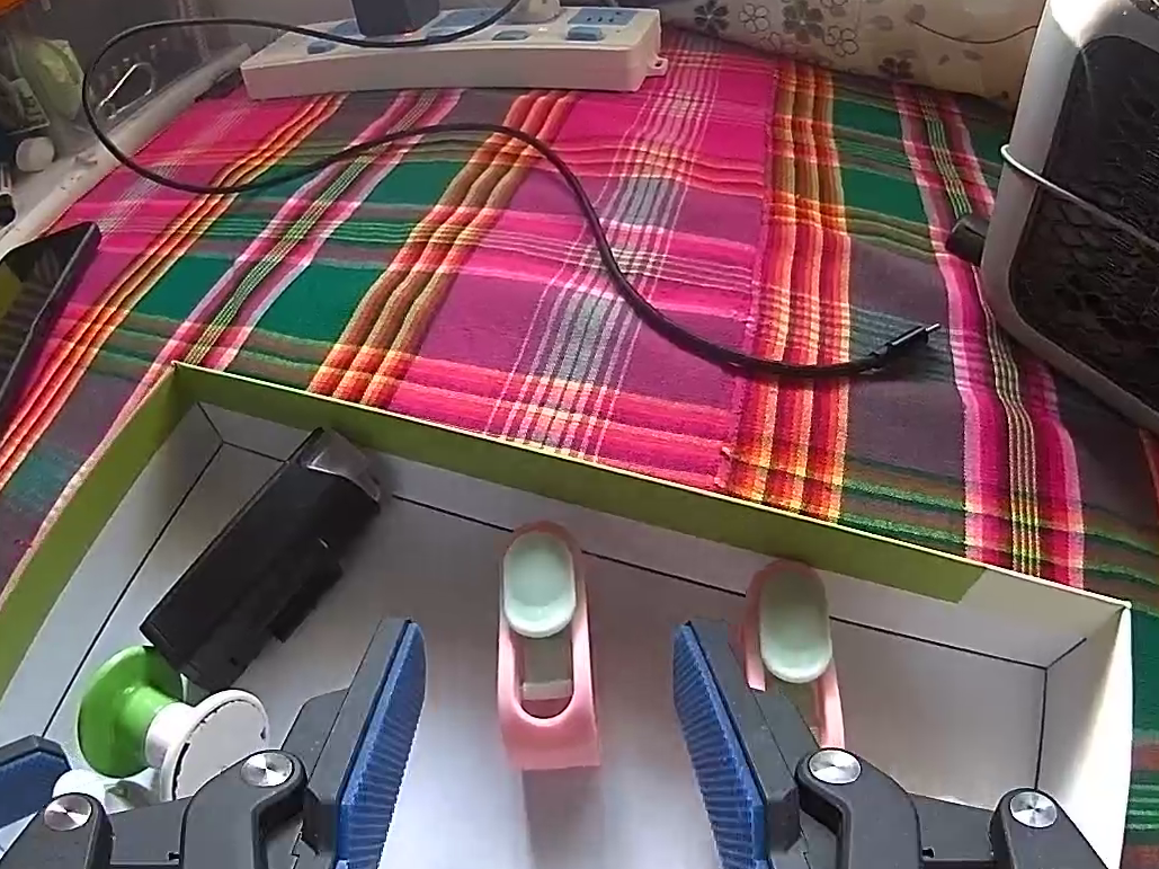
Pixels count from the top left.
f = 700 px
Input: If the picture loses rows of pixels from its bottom, does the white power strip outlast the pink clip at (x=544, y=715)?
a) yes b) no
Output: a
Input: In the OpenGL convention, where the camera looks down the negative z axis, which object has a z value nearer to zero, the white power strip or the pink clip?
a) the pink clip b) the white power strip
Output: a
Input: Printing this photo line by line beginning at the top, would the white power strip start printing later than the pink clip?
a) no b) yes
Output: a
Input: If a second camera were placed far out along the first camera's view direction, facing back at it, which object would it see as closer, the pink clip or the white power strip?
a) the white power strip b) the pink clip
Output: a
